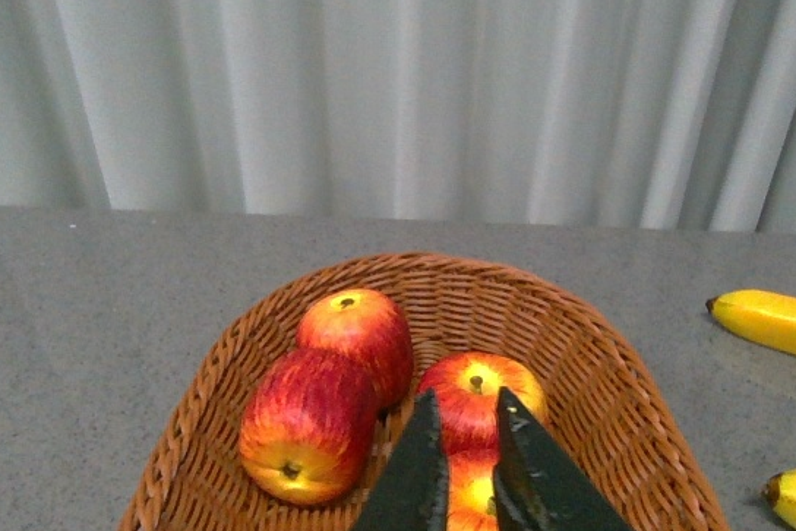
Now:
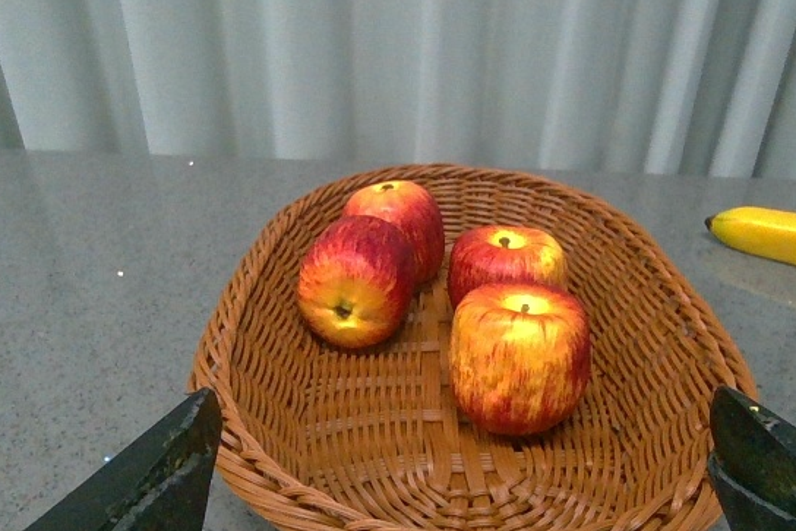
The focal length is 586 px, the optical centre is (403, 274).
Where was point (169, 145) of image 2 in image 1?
[131, 199]
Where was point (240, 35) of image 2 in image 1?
[203, 84]
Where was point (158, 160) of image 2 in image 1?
[119, 217]
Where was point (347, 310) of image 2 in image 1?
[295, 471]
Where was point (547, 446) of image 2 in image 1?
out of view
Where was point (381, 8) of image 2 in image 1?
[354, 54]
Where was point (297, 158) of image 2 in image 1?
[269, 212]
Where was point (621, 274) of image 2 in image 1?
[609, 410]
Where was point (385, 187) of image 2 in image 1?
[344, 303]
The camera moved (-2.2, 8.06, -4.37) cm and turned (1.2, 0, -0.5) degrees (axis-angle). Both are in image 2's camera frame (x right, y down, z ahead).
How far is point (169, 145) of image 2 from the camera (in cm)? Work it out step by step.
Match in image 1: (131, 199)
Lens distortion: small
Corrected for the turn = (131, 199) rotated by (-1.2, 0, 0.5) degrees = (132, 209)
Parallax in y = 209 - 145 = 64 px
Pixels from centre = 209 - 274 = -65 px
Depth = (focal length * move down - pixels from centre * move ahead) / parallax = (586 * 8.06 - (-65) * (-4.37)) / 64 = (4723.16 - 284.05) / 64 = 4439.11 / 64 = 69.4 cm
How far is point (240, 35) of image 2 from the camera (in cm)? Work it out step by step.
Match in image 1: (203, 84)
Lens distortion: small
Corrected for the turn = (203, 84) rotated by (-1.2, 0, 0.5) degrees = (206, 96)
Parallax in y = 96 - 35 = 61 px
Pixels from centre = 96 - 274 = -178 px
Depth = (focal length * move down - pixels from centre * move ahead) / parallax = (586 * 8.06 - (-178) * (-4.37)) / 61 = (4723.16 - 777.86) / 61 = 3945.3 / 61 = 64.7 cm
